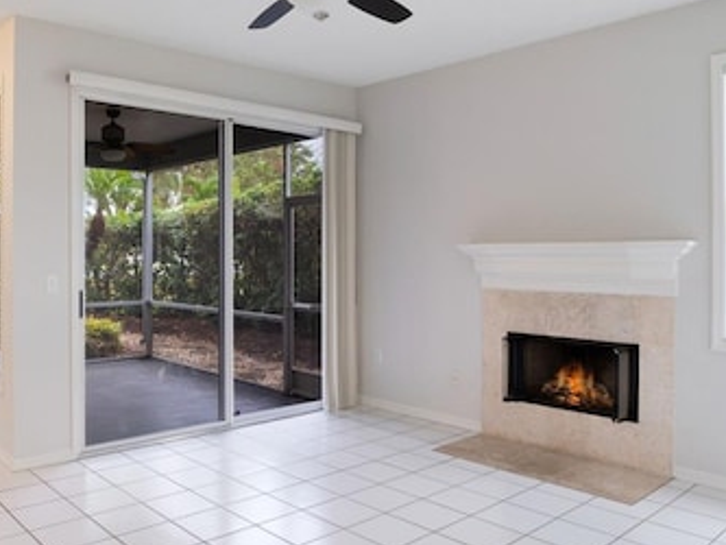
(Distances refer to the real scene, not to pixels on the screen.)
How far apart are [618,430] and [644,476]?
309mm

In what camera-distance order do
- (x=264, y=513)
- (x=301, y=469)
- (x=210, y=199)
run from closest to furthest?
1. (x=264, y=513)
2. (x=301, y=469)
3. (x=210, y=199)

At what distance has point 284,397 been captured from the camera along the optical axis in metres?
5.74

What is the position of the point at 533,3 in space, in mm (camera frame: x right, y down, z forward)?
(947, -1557, 3939)

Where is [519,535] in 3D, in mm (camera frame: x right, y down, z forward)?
(703, 1226, 3255)

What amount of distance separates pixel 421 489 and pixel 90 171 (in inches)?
119

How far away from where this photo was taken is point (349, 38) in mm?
4365

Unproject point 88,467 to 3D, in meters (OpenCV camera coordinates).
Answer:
(-1.70, 1.20, 3.84)

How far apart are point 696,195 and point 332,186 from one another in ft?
8.49

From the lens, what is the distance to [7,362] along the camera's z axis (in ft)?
12.4

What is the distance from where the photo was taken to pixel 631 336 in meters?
4.38

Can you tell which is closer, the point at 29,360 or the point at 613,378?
the point at 29,360

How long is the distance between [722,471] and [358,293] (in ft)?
9.24

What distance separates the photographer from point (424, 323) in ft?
17.6

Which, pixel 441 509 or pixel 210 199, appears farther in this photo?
pixel 210 199

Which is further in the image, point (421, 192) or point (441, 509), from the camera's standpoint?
point (421, 192)

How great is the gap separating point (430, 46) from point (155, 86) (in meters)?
1.93

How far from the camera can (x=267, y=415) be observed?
5173 mm

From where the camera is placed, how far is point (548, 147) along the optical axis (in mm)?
4674

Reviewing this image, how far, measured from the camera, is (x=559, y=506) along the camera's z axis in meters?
3.67

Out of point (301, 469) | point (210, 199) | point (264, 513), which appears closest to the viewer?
point (264, 513)

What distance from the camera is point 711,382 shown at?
4.10 metres

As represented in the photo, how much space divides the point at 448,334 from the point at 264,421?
5.16 feet
